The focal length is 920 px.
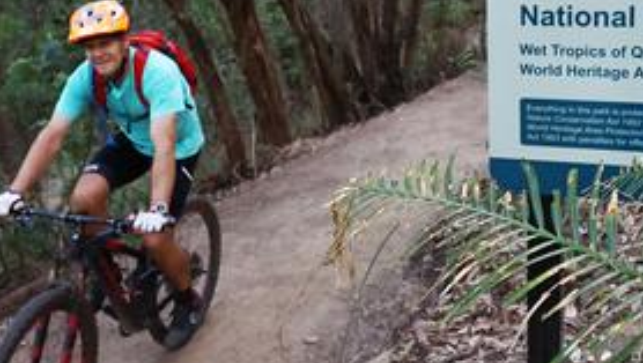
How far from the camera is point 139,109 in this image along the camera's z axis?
413 cm

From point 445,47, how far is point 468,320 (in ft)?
34.3

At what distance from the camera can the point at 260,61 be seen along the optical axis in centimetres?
953

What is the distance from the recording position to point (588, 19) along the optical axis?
2506mm

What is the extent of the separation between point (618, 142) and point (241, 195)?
5432 millimetres

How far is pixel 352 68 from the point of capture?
11780mm

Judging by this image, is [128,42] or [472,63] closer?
[128,42]

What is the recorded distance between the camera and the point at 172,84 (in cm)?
395

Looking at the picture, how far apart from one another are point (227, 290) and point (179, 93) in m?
1.89

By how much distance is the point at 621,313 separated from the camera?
67.9 inches

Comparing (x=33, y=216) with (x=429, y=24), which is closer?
(x=33, y=216)

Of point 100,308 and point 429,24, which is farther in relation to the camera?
point 429,24

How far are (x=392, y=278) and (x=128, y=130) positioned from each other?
63.9 inches

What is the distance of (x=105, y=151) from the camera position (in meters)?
4.36

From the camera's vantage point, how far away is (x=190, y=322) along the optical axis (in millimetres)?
4860

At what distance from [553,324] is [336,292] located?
8.22 ft

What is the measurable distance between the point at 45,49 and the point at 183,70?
4538 millimetres

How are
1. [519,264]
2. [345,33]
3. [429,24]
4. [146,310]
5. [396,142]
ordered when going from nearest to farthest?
[519,264]
[146,310]
[396,142]
[345,33]
[429,24]

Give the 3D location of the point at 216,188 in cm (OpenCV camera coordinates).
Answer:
(-99, 6, 875)

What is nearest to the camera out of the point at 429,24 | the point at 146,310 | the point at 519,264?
the point at 519,264

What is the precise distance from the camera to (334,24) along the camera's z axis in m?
12.0

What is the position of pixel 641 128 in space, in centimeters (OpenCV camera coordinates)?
(88, -15, 251)

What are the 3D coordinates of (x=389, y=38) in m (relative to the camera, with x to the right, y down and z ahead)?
(0.89, -1.86, 11.91)
